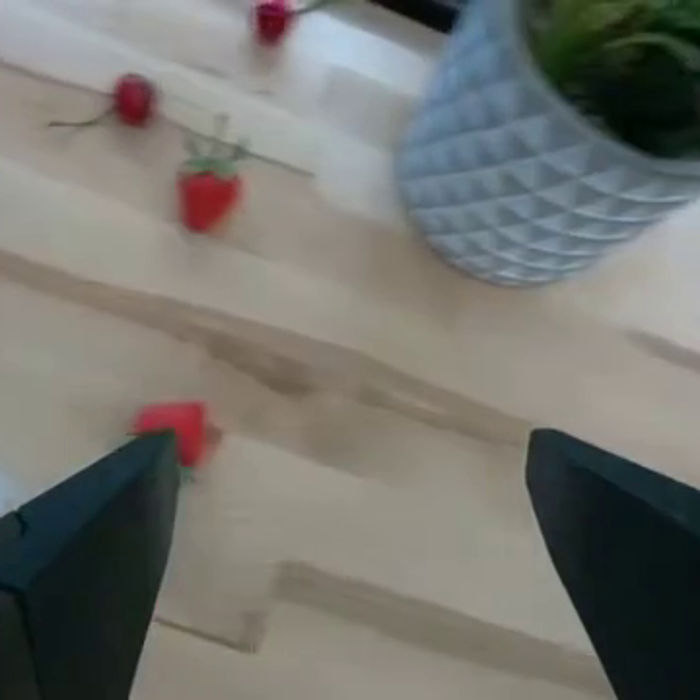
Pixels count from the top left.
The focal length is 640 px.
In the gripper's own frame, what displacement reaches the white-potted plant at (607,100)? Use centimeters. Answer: right by 9.7 cm, up by 5.9 cm and forward by 15.0 cm
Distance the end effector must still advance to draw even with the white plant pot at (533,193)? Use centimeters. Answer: 17.2 cm
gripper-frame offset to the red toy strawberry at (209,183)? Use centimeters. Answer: left by 5.9 cm, up by 2.3 cm and forward by 21.1 cm
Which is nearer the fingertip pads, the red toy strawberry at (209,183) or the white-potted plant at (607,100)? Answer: the white-potted plant
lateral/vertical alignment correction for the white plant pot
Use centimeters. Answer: right by 8.1 cm and up by 2.3 cm
